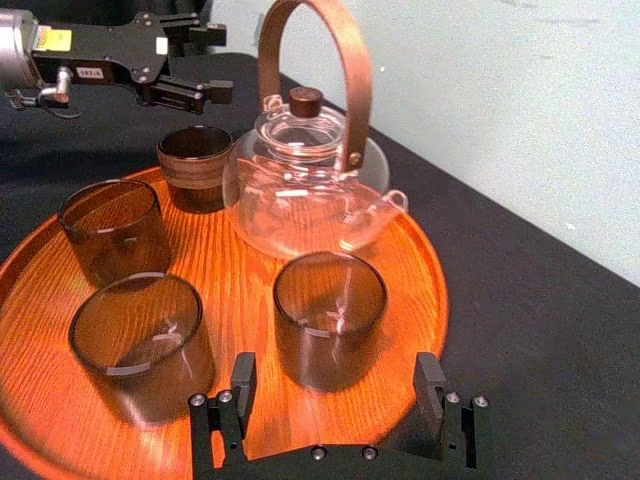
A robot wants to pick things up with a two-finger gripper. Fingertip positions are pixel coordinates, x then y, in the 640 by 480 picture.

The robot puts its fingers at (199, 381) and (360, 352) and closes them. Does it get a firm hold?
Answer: No

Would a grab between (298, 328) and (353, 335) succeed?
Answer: No

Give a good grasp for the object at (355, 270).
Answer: [[257, 312], [397, 326]]

